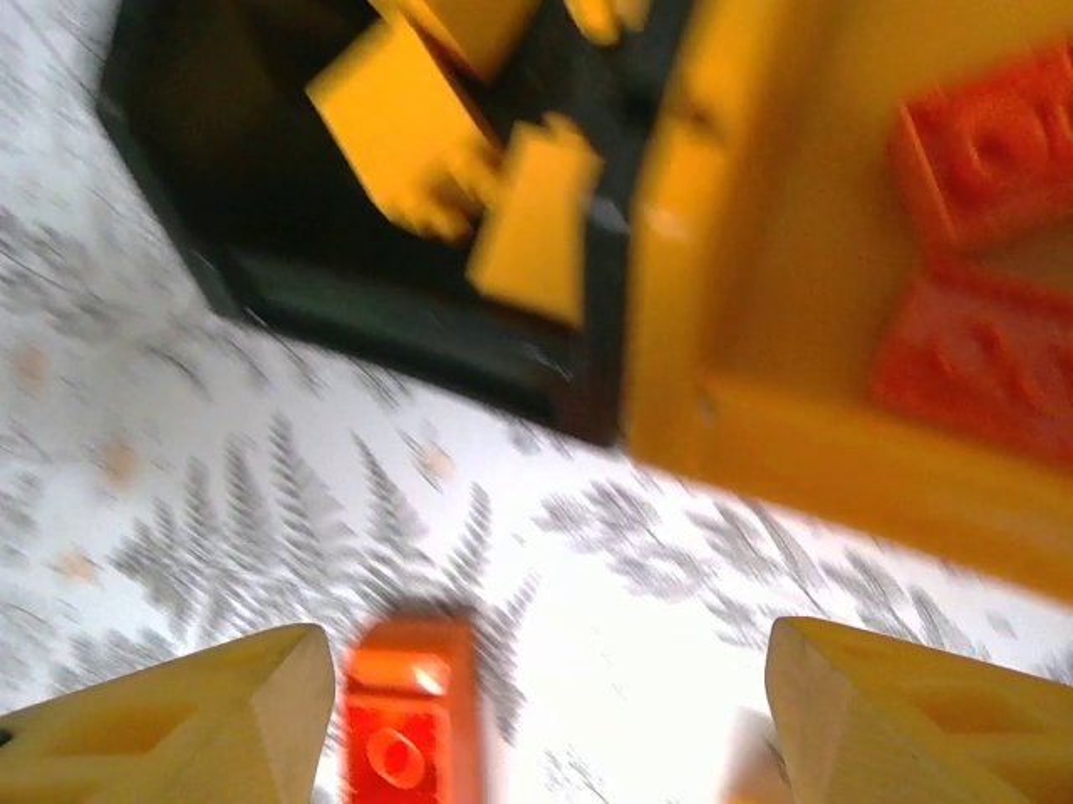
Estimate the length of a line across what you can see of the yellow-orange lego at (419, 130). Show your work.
Actual size ≈ 3.3 cm
Opposite edges: (358, 176), (464, 97)
Apparent size = √((464 − 358)² + (176 − 97)²) = 132 px
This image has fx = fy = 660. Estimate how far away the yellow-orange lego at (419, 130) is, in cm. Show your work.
Depth = focal length × actual size ÷ apparent size = 660 × 3.3 ÷ 132 = 16.5 cm
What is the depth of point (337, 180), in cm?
19.4
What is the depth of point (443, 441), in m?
0.192
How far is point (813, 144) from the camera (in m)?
0.158
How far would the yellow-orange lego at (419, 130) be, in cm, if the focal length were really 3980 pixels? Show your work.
Depth = focal length × actual size ÷ apparent size = 3980 × 3.3 ÷ 132 = 99.5 cm
